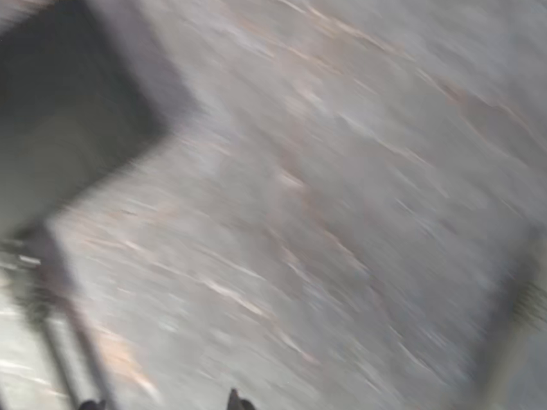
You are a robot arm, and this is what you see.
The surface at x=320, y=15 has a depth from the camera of 7.9 in.
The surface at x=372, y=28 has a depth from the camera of 8.1 in.
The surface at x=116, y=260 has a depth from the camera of 6.9 in.
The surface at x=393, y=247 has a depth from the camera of 8.2 in.
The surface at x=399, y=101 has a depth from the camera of 8.3 in.
